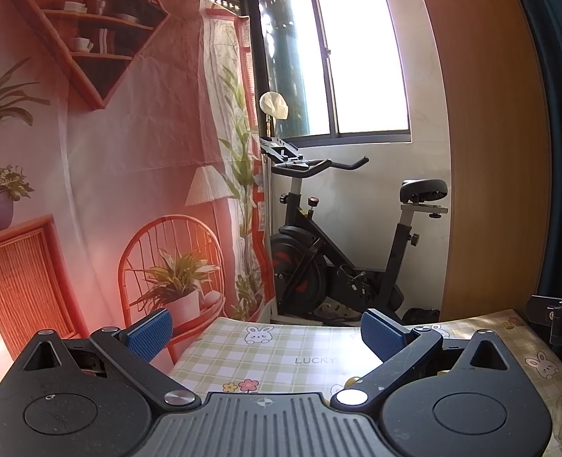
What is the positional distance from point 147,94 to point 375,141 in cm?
112.1

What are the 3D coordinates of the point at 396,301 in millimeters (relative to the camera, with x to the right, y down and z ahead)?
(541, 335, 1265)

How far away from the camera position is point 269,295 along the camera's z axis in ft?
4.846

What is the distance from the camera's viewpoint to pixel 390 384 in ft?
0.211

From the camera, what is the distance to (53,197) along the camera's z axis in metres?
0.496

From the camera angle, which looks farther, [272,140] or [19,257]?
[272,140]

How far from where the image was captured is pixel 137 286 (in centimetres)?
70.9

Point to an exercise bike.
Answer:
(342,260)

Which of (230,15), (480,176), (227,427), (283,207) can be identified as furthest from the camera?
(283,207)

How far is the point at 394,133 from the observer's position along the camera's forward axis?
56.79 inches

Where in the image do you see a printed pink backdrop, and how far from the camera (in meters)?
(115, 174), 0.653 meters

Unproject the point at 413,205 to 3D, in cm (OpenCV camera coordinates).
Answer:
(53.6, -9.7, 109.7)

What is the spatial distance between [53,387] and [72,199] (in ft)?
2.152

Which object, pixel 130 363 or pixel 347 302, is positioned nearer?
pixel 130 363

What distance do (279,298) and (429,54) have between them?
1.584 meters

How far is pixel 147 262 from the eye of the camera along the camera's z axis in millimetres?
742

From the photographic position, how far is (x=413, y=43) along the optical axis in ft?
3.973

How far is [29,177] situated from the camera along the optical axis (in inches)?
17.24

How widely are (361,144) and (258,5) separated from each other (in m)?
1.396
